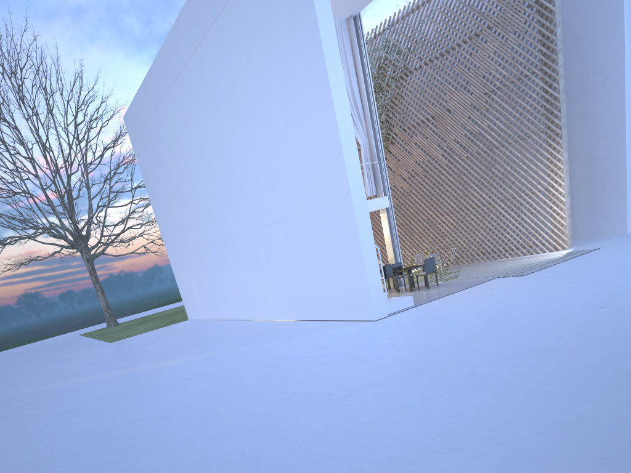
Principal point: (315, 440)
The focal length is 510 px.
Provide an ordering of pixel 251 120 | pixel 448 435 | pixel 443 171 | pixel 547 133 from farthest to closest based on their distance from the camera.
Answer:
pixel 443 171 > pixel 547 133 > pixel 251 120 > pixel 448 435

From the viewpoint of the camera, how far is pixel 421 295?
696cm

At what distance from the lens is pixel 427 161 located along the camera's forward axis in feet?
29.8

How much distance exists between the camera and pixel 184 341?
8585mm

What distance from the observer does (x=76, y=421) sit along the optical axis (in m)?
4.82

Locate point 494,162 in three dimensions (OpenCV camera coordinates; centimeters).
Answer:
(286, -445, 811)

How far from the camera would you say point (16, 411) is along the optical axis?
616 cm

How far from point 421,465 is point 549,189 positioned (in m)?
7.28

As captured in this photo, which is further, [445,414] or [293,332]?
[293,332]

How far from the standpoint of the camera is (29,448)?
14.0 feet

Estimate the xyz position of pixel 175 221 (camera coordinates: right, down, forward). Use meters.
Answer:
(-2.89, -4.53, 10.49)

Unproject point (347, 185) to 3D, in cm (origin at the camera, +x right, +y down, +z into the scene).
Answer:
(35, -275, 548)

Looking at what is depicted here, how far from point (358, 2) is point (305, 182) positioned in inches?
111

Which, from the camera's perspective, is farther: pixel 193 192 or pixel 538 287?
pixel 193 192

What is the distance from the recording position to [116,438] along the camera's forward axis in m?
3.92

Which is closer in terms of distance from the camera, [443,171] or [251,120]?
[251,120]

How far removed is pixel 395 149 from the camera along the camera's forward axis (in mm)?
9484

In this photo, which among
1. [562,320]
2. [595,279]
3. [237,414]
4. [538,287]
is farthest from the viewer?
[538,287]

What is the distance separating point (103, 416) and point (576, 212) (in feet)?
26.7

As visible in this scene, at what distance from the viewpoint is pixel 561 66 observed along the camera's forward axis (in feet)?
23.0

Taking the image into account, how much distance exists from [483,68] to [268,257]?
4.33 meters

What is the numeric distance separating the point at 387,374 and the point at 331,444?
1.23 meters

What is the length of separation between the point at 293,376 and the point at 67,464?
6.26 feet
